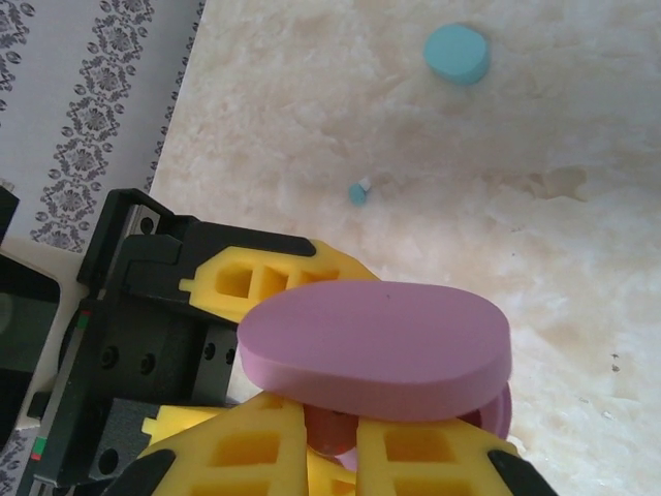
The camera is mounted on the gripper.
Give the depth of the raised lid located at (377, 346) relative to the camera. I need it in inches. Answer: 3.0
How far do you reckon the raised lid located at (377, 346) is from the spot at pixel (140, 444) (inches)? Answer: 2.8
Can you see whether the spot at pixel (569, 255) or the tiny light blue earbud located at (359, 193) is farther from the camera? Answer: tiny light blue earbud located at (359, 193)
Which is the far one, the turquoise oval case located at (455, 54) or the spot at pixel (614, 335)? Answer: turquoise oval case located at (455, 54)
